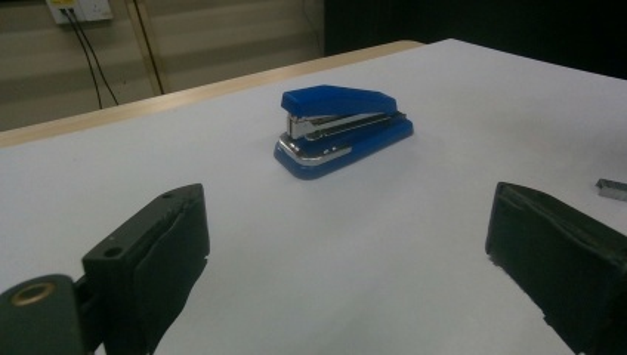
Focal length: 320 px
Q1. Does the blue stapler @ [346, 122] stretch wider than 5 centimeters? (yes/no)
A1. Yes.

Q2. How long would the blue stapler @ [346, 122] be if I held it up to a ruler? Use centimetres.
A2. 11.4 centimeters.

